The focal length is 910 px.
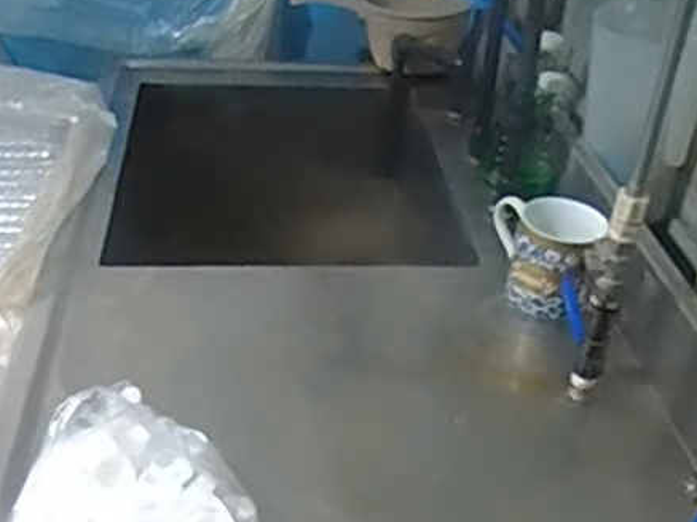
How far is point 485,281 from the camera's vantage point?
1022 millimetres

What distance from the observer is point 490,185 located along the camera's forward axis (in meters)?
1.123

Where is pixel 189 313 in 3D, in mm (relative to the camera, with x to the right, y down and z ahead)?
(-163, 54, 926)

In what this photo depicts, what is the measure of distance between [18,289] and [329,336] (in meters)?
0.328

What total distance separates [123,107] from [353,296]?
0.522 metres

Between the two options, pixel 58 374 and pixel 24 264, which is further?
pixel 24 264

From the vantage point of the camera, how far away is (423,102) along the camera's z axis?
1.436 meters

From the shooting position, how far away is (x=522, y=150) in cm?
106.8

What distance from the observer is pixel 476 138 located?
120.5cm

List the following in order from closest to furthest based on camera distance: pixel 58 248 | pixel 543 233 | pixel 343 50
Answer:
pixel 543 233 → pixel 58 248 → pixel 343 50

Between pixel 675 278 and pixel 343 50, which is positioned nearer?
pixel 675 278

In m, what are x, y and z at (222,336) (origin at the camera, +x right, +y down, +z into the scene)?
(-0.130, 0.077, 0.933)

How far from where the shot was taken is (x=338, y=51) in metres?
1.671

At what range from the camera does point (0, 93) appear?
120.0cm

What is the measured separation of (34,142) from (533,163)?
0.624 meters

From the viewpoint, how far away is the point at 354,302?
101.7cm

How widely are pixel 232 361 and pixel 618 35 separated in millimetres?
557

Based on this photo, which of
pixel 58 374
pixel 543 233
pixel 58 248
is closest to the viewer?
pixel 58 374

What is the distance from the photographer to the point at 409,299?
1033 millimetres

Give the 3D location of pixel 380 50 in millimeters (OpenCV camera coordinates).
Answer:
(52, -341, 1473)

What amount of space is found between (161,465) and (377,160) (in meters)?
0.872

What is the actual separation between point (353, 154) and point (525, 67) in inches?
19.76

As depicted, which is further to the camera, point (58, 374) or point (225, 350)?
point (225, 350)
